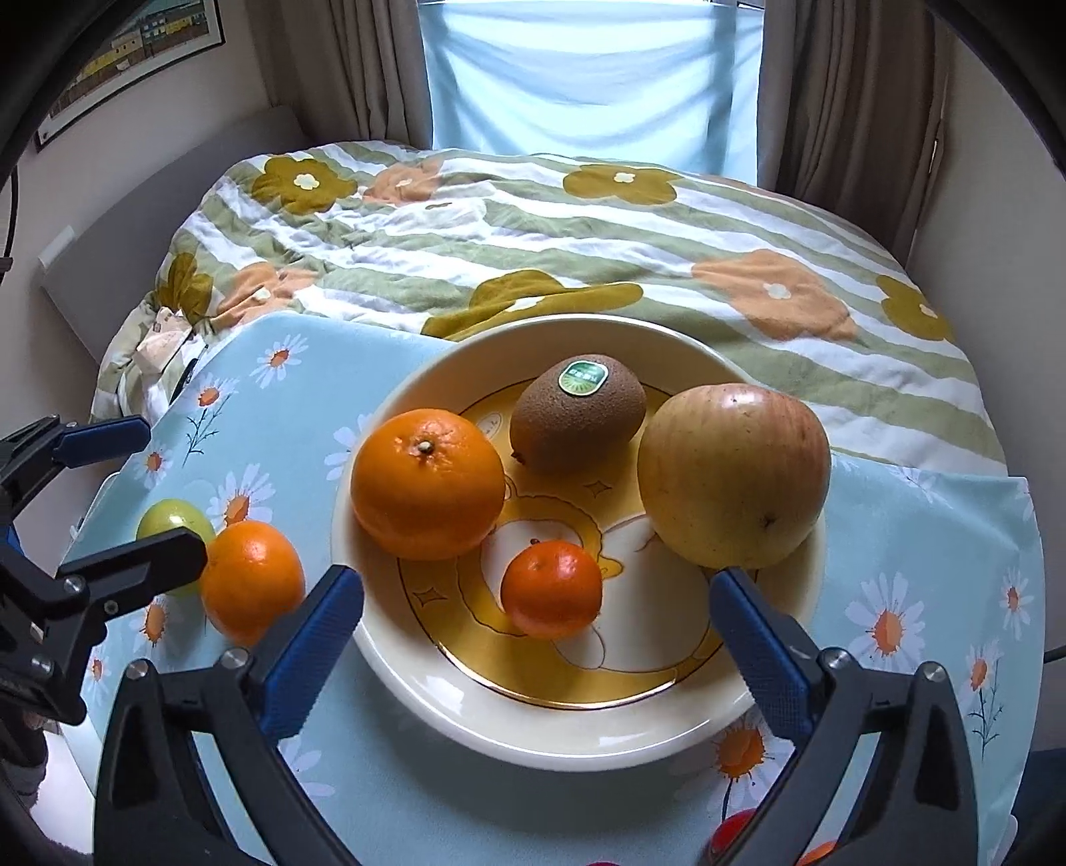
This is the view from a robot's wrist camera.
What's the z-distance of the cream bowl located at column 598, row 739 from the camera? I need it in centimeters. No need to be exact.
11 cm

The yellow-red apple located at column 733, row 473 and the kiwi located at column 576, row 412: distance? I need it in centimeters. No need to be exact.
7 cm

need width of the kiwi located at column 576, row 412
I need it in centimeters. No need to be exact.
4 cm

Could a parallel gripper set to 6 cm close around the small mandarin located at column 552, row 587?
yes

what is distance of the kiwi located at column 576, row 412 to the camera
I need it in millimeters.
161 mm

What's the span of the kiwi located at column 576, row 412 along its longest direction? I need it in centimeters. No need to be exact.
6 cm

